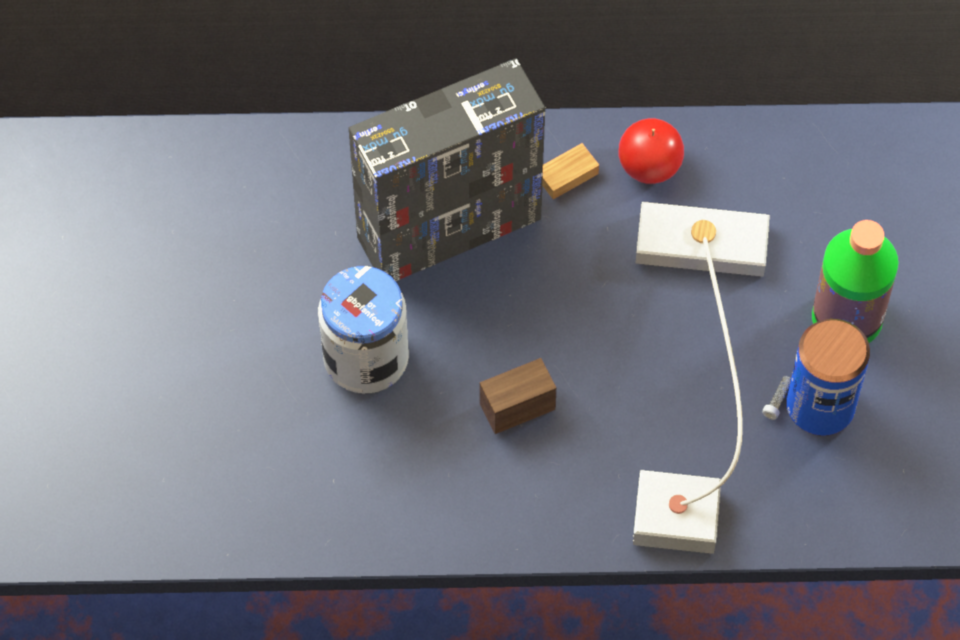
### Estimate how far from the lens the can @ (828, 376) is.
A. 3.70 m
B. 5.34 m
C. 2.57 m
C. 2.57 m

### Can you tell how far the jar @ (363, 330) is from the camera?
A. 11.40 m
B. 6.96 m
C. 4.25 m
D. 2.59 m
D. 2.59 m

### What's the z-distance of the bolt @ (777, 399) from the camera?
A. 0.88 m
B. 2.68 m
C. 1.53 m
B. 2.68 m

